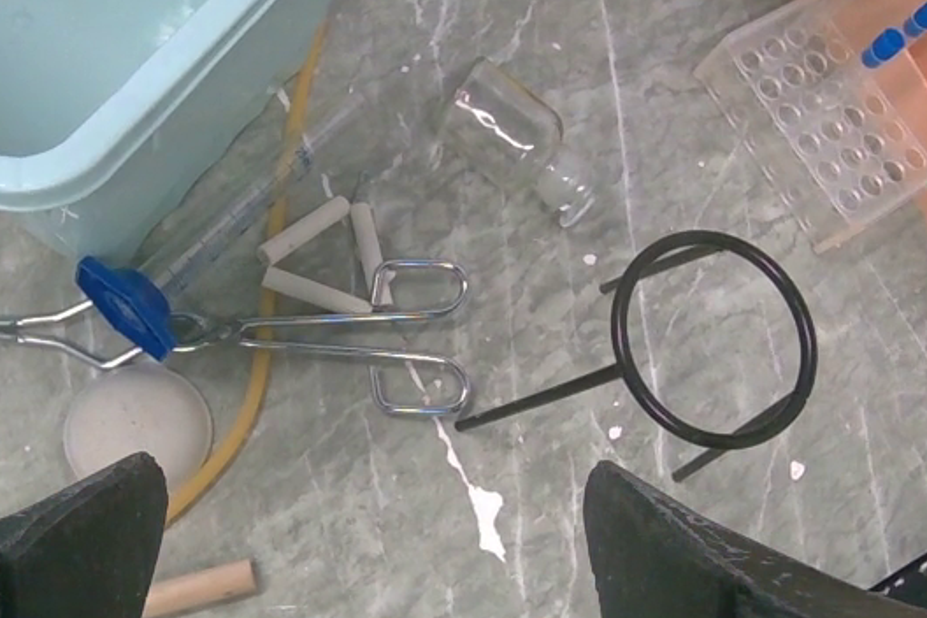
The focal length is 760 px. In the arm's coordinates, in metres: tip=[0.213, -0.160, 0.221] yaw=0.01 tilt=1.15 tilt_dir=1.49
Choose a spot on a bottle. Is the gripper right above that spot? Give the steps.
Bottle: at (501, 127)
Going straight down, the gripper lands at: (298, 532)
Offset right in the picture ~ 0.094 m
Offset up in the picture ~ 0.208 m
Picture right, in the arm's axes = (cos(yaw), sin(yaw)) = (cos(0.01), sin(0.01)) = (1.000, 0.010)
Picture up, in the arm's axes = (-sin(yaw), cos(yaw)) = (-0.010, 1.000)
Move = offset right * picture right + offset up * picture up = 0.094 * (1.000, 0.010) + 0.208 * (-0.010, 1.000) = (0.092, 0.209) m
Target = tip + move = (0.213, -0.160) + (0.092, 0.209) = (0.305, 0.049) m
Distance to move = sqrt(0.092**2 + 0.209**2) = 0.228 m
Lined up (within 0.02 m)? 0.228 >= 0.02, so no
